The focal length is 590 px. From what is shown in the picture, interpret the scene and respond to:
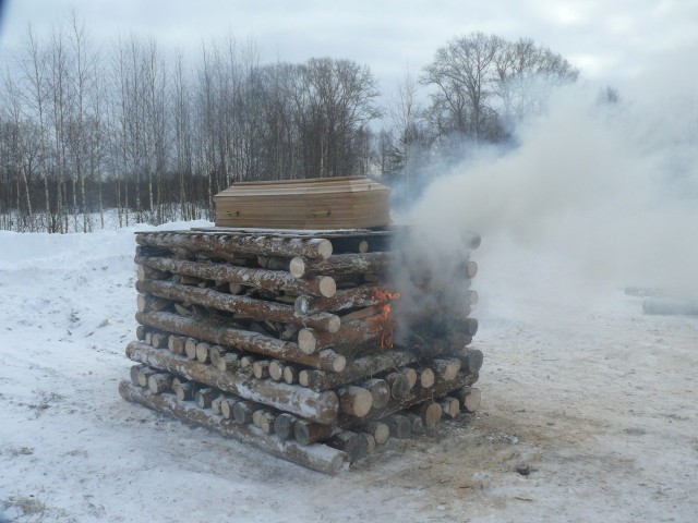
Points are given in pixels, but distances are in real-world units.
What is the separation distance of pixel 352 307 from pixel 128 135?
22.1 metres

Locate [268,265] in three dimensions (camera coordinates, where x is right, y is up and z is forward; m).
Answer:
(-0.81, -0.04, 5.94)

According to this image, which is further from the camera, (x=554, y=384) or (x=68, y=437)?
(x=554, y=384)

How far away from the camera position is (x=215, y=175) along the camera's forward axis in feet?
88.0

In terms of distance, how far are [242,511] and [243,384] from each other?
1.50 m

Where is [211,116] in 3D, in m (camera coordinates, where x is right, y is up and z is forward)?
(-6.05, 6.39, 25.92)

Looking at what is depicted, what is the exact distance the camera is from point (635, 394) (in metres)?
7.36

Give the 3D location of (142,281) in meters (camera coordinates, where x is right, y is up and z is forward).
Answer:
(-2.61, -0.26, 7.47)

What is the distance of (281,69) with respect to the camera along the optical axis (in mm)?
30141

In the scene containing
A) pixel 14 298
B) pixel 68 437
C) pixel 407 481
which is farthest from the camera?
pixel 14 298

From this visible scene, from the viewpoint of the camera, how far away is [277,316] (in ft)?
18.6

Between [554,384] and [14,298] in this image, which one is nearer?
[554,384]

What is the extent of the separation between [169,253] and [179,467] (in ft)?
9.70

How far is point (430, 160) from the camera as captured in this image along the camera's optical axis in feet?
44.2

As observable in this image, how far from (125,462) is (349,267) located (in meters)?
2.80

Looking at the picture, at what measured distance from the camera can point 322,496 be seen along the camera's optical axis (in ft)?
16.1

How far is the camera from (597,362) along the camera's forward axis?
8.90 m

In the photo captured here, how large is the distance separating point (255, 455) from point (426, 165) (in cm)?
806

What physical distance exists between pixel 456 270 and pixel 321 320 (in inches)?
80.4

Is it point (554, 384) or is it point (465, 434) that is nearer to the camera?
point (465, 434)

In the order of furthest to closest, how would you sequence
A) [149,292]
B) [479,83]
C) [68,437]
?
[479,83] > [149,292] > [68,437]

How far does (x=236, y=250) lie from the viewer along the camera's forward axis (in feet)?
19.9

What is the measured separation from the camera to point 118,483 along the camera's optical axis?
204 inches
